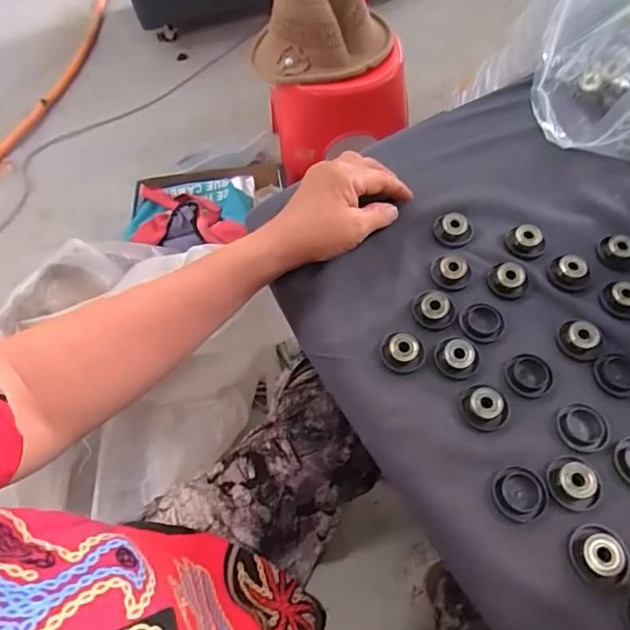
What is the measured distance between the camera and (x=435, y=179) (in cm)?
46.7

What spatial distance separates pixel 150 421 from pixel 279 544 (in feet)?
1.12

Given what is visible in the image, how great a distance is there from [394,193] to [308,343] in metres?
0.15

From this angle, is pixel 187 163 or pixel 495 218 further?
pixel 187 163

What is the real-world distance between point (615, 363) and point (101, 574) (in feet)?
1.14

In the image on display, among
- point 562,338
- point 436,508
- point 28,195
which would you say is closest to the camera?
point 436,508

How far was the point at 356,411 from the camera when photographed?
36.9cm

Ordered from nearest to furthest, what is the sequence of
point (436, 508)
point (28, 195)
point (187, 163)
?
point (436, 508) → point (187, 163) → point (28, 195)

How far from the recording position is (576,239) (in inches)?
16.43

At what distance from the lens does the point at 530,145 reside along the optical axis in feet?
1.58

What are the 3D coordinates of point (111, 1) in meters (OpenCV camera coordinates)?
(-0.635, -0.983, 1.540)

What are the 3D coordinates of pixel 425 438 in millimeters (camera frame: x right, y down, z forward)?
(77, 85, 344)

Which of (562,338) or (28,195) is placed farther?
(28,195)

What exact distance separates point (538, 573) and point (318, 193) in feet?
0.97

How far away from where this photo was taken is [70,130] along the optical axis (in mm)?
1342

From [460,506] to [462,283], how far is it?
17.1 cm

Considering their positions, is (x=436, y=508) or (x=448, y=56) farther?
(x=448, y=56)

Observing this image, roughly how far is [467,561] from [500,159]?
1.196 feet

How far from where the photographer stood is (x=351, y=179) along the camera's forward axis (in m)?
0.39

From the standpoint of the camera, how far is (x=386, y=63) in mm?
954

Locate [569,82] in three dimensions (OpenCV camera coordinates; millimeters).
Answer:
(276, -252, 518)

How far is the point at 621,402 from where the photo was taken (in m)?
0.35

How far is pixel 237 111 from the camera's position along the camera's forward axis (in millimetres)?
1345
